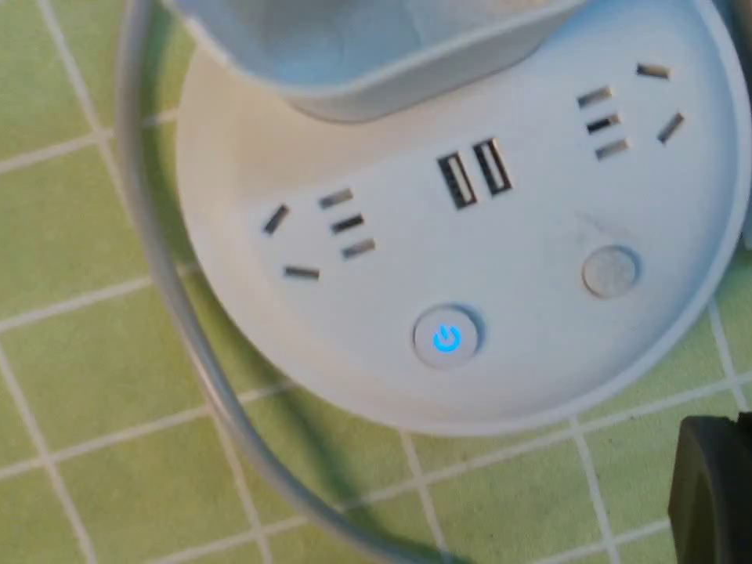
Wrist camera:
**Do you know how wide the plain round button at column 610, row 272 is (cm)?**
1.4 centimetres.

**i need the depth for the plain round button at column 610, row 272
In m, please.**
0.170 metres.

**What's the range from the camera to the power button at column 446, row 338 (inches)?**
6.7 inches.

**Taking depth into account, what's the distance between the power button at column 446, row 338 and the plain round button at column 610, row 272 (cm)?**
4.2 centimetres.

